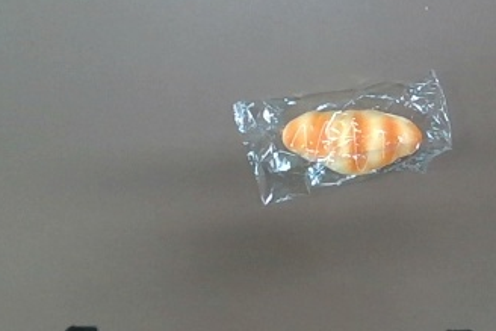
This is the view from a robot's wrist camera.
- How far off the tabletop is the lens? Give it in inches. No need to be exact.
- approximately 22 in
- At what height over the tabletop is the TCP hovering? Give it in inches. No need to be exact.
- approximately 16 in
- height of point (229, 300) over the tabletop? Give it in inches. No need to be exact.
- approximately 0 in
